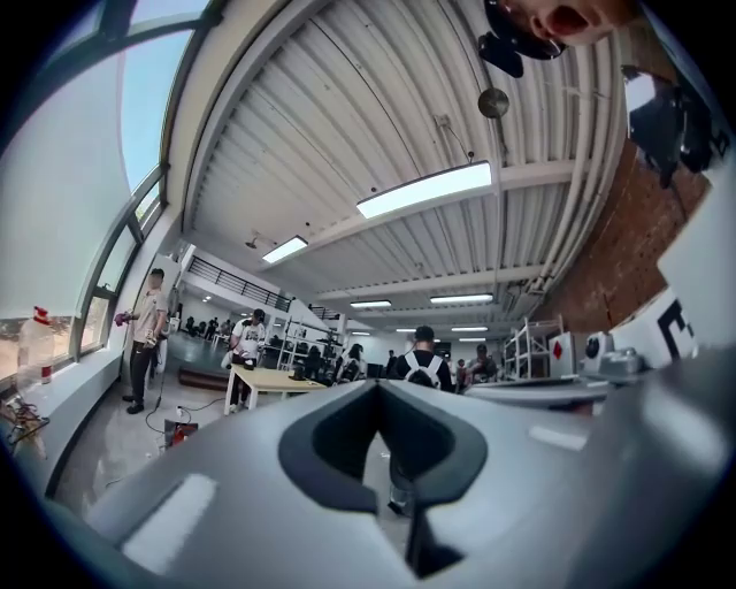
**Question:** Checking: how far is point (246, 337) from my camera right now (cm)? Roughly is fine. Write numbers in words.
**Answer:** two hundred eight centimetres

**Question:** the depth at point (377, 230) (cm)? Roughly is fine. Write numbers in words.
**Answer:** two hundred twenty-five centimetres

**Question:** Need depth of point (230, 190) from the camera. Report lengths in cm. Roughly is fine. Write numbers in words.
**Answer:** one hundred sixty-nine centimetres

**Question:** In three-dimensional space, how far apart are point (344, 135) and point (419, 281) (cm)? Roughly is fine. Write numbers in words.
**Answer:** two hundred seventy-one centimetres

**Question:** Looking at this photo, what's the depth of point (419, 281) (cm)? Roughly is fine. Write numbers in words.
**Answer:** three hundred thirty-four centimetres

**Question:** How far is point (450, 232) located from point (377, 230) (cm)? Roughly is fine. Write numbers in words.
**Answer:** ninety-five centimetres

**Question:** How far from the camera would you say point (450, 232) is (cm)? Roughly is fine. Write numbers in words.
**Answer:** two hundred eight centimetres

